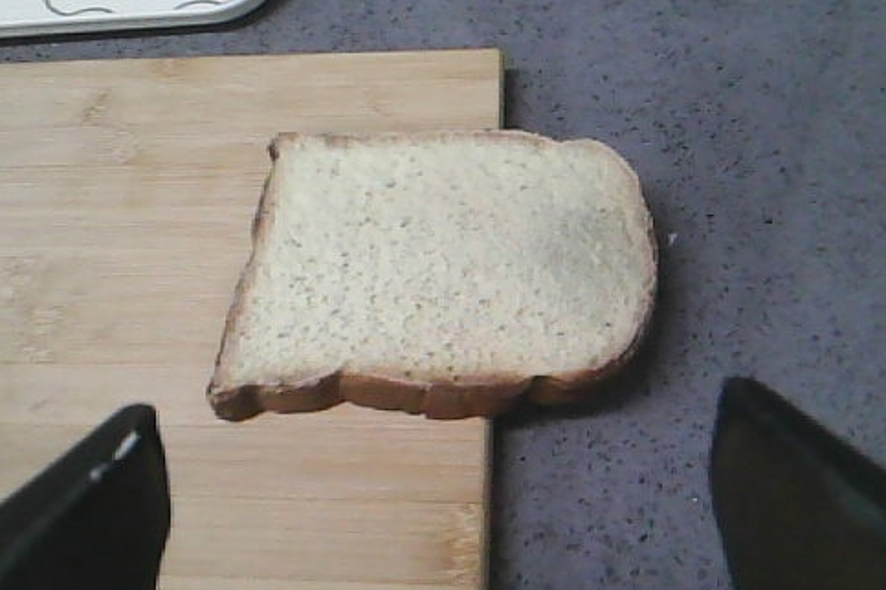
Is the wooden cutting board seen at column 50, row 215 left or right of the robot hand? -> left
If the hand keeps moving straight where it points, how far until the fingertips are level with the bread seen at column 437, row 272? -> roughly 17.5 centimetres
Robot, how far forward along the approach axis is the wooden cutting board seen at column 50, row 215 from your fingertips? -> roughly 23.4 centimetres
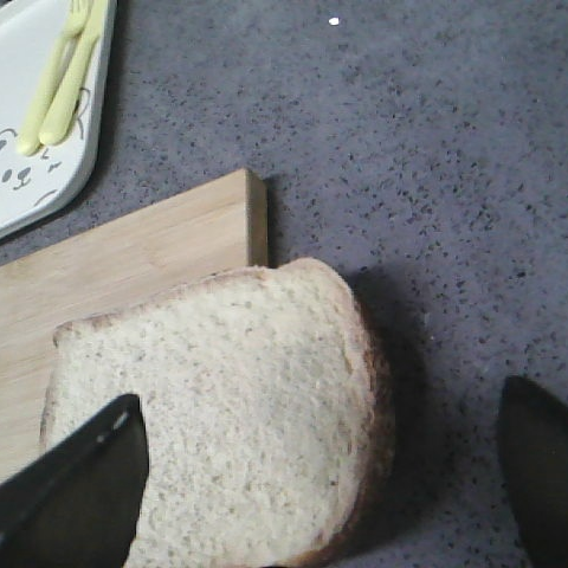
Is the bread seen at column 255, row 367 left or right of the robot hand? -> left
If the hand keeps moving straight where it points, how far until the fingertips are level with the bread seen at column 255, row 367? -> roughly 7.3 centimetres
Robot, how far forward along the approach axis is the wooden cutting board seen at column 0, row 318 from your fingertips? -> roughly 17.6 centimetres
